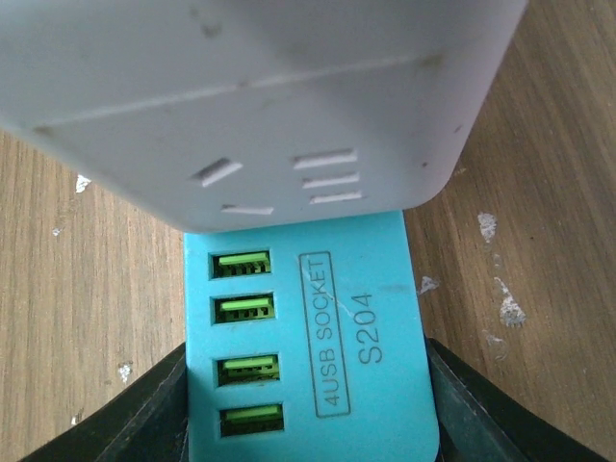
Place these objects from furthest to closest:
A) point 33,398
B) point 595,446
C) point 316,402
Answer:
point 33,398 → point 595,446 → point 316,402

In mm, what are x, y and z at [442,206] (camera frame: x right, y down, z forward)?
(41, -8, 117)

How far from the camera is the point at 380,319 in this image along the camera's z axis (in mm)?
80

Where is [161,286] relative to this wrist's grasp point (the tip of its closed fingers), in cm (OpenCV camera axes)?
(-4.8, -1.6, 2.5)

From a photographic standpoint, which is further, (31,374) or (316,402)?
(31,374)

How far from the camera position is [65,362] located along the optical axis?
0.390 ft

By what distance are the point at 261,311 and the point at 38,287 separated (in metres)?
0.09

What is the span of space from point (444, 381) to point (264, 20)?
0.07 m

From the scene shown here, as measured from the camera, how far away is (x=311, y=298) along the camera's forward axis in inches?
3.22

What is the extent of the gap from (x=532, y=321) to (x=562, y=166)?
4.9 cm

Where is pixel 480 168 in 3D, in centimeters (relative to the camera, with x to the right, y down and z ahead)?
(5.4, -2.0, 11.8)

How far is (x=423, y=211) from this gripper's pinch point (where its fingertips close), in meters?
0.06

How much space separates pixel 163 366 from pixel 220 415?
1.6 cm

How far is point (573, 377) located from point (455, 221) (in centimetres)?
5.2

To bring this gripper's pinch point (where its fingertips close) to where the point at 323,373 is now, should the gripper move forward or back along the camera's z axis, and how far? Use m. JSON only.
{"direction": "back", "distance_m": 0.018}

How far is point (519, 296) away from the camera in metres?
0.11

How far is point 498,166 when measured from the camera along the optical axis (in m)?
0.12

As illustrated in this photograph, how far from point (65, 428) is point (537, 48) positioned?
0.19 metres

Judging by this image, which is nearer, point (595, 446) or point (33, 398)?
point (595, 446)

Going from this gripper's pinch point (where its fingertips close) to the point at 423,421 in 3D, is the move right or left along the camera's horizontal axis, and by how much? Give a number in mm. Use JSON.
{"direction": "right", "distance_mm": 23}

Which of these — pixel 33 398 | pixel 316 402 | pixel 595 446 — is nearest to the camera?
pixel 316 402

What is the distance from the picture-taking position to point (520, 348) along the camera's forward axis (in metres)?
0.10

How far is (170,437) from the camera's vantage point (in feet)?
0.25

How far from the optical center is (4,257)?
0.427ft

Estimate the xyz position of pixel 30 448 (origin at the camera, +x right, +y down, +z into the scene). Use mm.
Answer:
(-85, 66, 114)

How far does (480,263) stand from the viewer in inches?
4.38
